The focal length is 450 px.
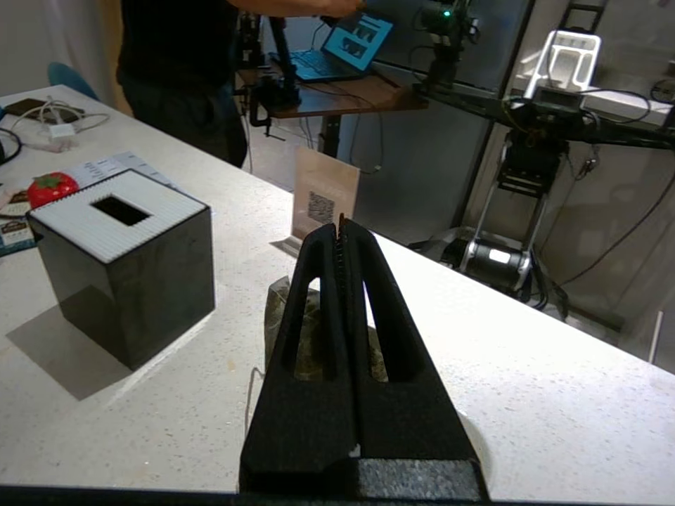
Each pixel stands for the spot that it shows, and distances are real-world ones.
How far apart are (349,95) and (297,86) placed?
0.17m

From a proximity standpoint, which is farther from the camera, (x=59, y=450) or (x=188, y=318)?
(x=188, y=318)

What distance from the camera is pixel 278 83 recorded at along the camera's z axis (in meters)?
1.33

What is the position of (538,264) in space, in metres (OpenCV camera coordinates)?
(0.721, 0.041, 1.692)

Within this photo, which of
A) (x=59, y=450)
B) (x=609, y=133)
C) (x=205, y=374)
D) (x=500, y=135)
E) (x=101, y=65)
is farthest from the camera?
(x=101, y=65)

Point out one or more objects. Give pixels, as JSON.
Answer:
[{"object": "tea bag", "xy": [276, 312]}]

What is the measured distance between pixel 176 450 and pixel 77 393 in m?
0.13

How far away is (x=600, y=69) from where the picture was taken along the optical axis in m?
1.78

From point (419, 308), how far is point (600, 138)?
3.014ft

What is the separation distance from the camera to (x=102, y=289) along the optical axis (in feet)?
1.39

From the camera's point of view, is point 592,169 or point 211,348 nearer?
point 211,348

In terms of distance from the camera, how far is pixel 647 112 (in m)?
1.29

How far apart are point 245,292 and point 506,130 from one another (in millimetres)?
1235

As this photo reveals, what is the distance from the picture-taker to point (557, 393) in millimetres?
535

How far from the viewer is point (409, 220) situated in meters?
1.95

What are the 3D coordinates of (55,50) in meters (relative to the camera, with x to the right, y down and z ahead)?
(-1.342, -0.964, 2.033)

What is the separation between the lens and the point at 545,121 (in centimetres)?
120.4

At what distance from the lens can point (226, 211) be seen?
769 millimetres
